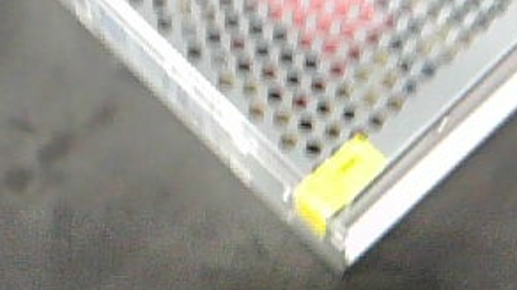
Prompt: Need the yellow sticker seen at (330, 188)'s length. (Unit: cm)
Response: Around 2.4 cm

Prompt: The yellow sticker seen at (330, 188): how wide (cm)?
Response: Around 1.2 cm

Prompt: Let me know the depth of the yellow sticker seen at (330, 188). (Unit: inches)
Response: Around 7.8 in

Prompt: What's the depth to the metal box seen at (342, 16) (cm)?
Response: Around 21.2 cm

